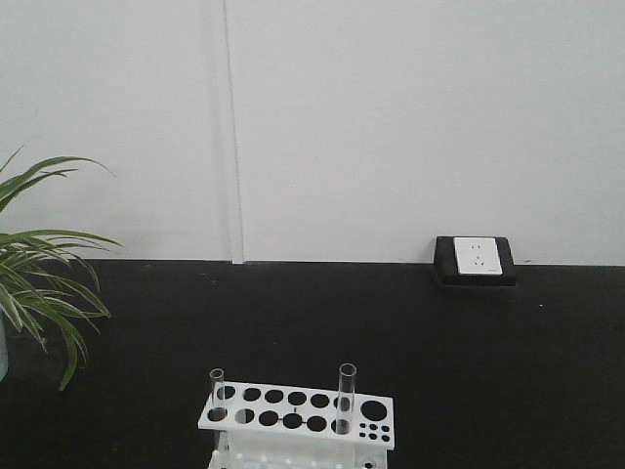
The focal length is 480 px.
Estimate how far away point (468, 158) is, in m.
0.967
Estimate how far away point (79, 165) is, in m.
1.003
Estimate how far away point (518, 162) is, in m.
0.969
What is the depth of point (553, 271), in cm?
103.6
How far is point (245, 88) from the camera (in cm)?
91.9
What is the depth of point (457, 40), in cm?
87.8
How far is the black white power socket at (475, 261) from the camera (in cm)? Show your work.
Edge pixels: (475, 236), (475, 286)
Actual size ≈ 10.8 cm
Size in pixels = 286 − 236 = 50 px
Distance from the camera = focal length × actual size ÷ size in pixels = 480 × 10.8 ÷ 50 = 103.7 cm
